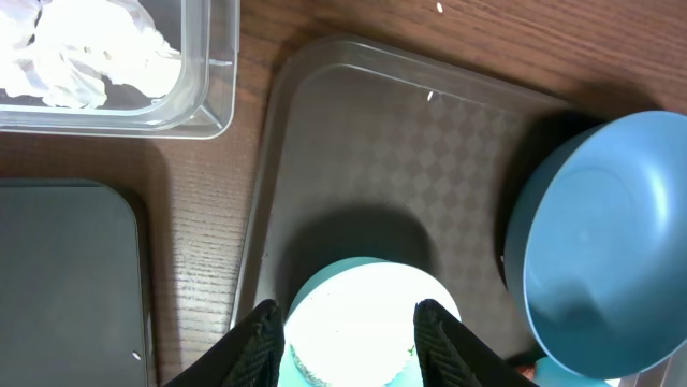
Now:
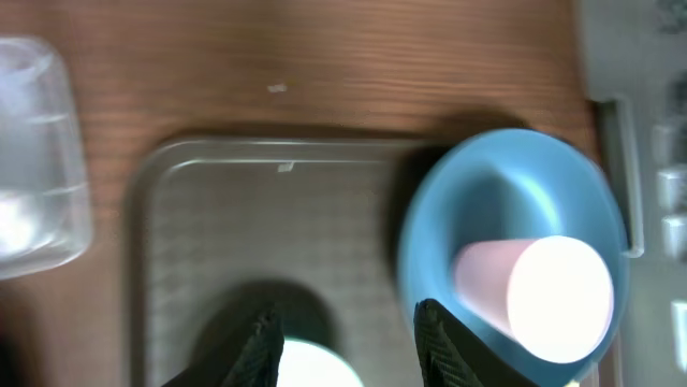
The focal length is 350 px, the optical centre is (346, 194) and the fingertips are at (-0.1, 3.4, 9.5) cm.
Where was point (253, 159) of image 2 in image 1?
[402, 79]
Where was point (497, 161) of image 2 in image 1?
[635, 146]
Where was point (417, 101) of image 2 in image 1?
[567, 59]
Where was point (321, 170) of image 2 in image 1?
[461, 108]
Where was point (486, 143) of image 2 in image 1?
[635, 122]
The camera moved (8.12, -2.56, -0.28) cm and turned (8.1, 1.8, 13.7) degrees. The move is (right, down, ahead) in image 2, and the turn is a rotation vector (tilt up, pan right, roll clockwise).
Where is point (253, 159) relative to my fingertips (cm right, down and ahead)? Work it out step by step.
Same point in image 1: (402, 79)
Lens distortion: small
Without the rotation = (402, 79) rotated by (-8.1, -1.8, -13.7) degrees = (367, 123)
Disparity in x = 367 - 253 = 114 px
Pixels from centre = 367 - 346 = 21 px
Depth = (focal length * move right - pixels from centre * move ahead) / disparity = (350 * 8.12 - 21 * (-0.28)) / 114 = (2842 - (-5.88)) / 114 = 2847.88 / 114 = 25.0 cm
Right of the camera = (x - centre x) * depth / focal length = (253 - 346) * 25.0 / 350 = -6.6 cm
Down from the camera = (y - centre y) * depth / focal length = (159 - 194) * 25.0 / 350 = -2.5 cm
Offset = (right, down, depth) - fingertips = (-6.6, -2.5, 25.0) - (-0.1, 3.4, 9.5) = (-6.5, -5.9, 15.5) cm
Between the fingers? no
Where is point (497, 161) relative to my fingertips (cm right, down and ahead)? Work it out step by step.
Same point in image 1: (635, 146)
Lens distortion: small
Without the rotation = (635, 146) rotated by (-8.1, -1.8, -13.7) degrees = (598, 133)
Disparity in x = 598 - 497 = 101 px
Pixels from centre = 598 - 346 = 252 px
Depth = (focal length * move right - pixels from centre * move ahead) / disparity = (350 * 8.12 - 252 * (-0.28)) / 101 = (2842 - (-70.56)) / 101 = 2912.56 / 101 = 28.8 cm
Right of the camera = (x - centre x) * depth / focal length = (497 - 346) * 28.8 / 350 = 12.4 cm
Down from the camera = (y - centre y) * depth / focal length = (161 - 194) * 28.8 / 350 = -2.7 cm
Offset = (right, down, depth) - fingertips = (12.4, -2.7, 28.8) - (-0.1, 3.4, 9.5) = (12.5, -6.1, 19.3) cm
Between the fingers? no
